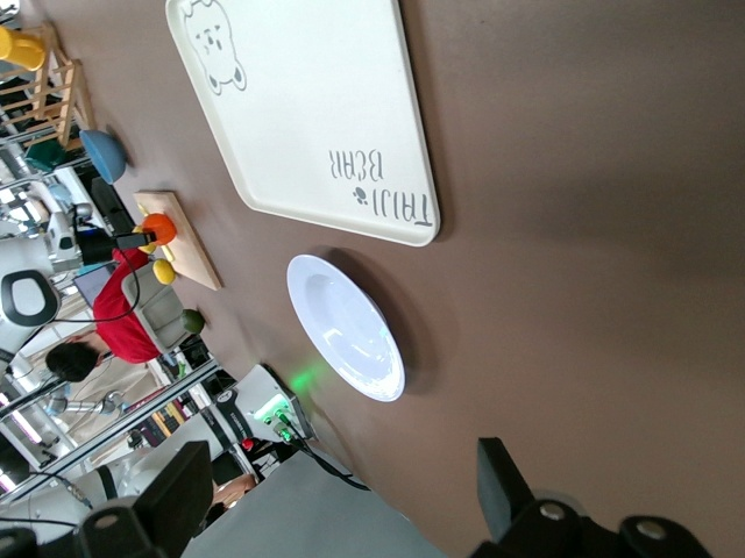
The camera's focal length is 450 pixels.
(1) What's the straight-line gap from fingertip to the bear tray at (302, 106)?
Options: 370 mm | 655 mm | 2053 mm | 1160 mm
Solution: 370 mm
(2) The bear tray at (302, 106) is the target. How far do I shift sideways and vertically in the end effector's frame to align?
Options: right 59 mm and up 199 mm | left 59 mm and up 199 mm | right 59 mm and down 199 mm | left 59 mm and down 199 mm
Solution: left 59 mm and up 199 mm
